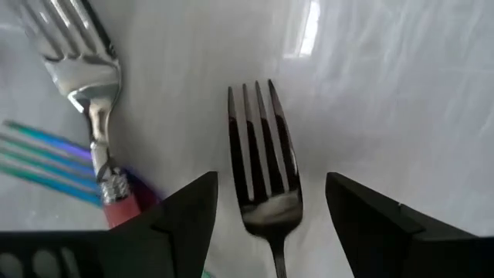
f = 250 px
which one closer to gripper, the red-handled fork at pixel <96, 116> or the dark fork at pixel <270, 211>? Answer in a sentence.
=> Among the red-handled fork at pixel <96, 116> and the dark fork at pixel <270, 211>, the end effector's fingertips are closer to the dark fork.
